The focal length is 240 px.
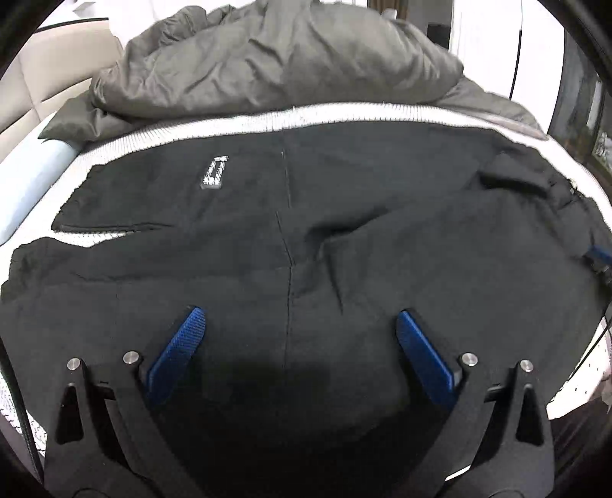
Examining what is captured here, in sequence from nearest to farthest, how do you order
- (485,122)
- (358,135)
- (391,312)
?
(391,312), (358,135), (485,122)

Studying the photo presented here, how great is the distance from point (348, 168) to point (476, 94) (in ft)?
2.15

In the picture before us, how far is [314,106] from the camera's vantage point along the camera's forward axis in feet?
1.45

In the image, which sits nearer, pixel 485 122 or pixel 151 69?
pixel 151 69

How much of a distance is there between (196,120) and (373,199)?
0.44 m

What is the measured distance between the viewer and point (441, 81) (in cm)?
41.9

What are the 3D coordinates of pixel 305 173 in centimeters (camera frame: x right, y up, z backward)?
(0.5, 6.8, -22.2)

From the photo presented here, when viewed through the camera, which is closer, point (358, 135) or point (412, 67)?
point (358, 135)

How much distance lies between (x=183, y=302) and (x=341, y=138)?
0.26m

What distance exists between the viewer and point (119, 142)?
0.42 metres

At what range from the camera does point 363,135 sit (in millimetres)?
285

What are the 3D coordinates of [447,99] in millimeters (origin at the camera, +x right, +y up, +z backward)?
(404, 398, -460)

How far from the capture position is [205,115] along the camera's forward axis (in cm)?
42.9

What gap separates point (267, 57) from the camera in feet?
1.23

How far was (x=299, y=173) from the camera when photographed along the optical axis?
8.74 inches

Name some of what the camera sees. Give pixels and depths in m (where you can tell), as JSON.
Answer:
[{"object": "pale blue pillow", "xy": [23, 188]}, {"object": "white logo", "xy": [214, 171]}, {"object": "beige headboard", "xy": [50, 72]}, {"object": "crumpled grey duvet", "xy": [267, 57], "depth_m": 0.374}]

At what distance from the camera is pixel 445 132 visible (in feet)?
1.01

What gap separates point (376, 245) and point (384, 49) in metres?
0.48
